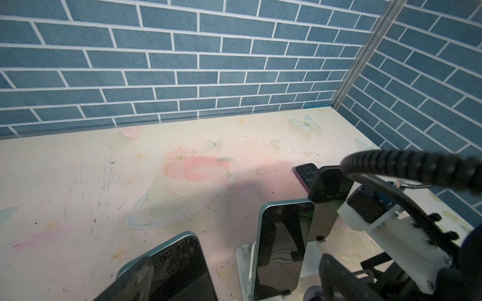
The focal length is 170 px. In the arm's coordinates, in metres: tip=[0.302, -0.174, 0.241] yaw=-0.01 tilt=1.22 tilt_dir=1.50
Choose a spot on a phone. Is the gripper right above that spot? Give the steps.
Phone: pixel (285, 216)
Spot straight below the gripper: (214, 296)
Gap right in the image ≈ 0.075 m
Gap up in the image ≈ 0.066 m
Image right, in the arm's axes = (cos(yaw), sin(yaw)) = (cos(-0.01), sin(-0.01)) = (1.000, -0.010)
Image up, in the arm's axes = (-sin(yaw), cos(yaw)) = (0.010, 1.000)
Move = gap right * image right + gap up * image up = 0.075 * (1.000, -0.010) + 0.066 * (0.010, 1.000) = (0.076, 0.065) m
Target = tip + move = (0.302, -0.174) + (0.076, 0.065) = (0.378, -0.109) m
Distance to move = sqrt(0.076^2 + 0.065^2) = 0.100 m
Lined up (within 0.02 m)? 0.100 >= 0.02, so no
